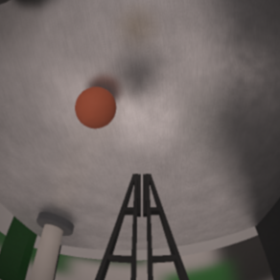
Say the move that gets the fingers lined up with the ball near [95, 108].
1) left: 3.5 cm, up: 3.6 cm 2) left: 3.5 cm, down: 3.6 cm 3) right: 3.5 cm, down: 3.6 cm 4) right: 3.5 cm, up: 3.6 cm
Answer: 1)
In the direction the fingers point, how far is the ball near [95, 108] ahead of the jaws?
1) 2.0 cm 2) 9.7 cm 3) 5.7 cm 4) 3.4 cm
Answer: 4)
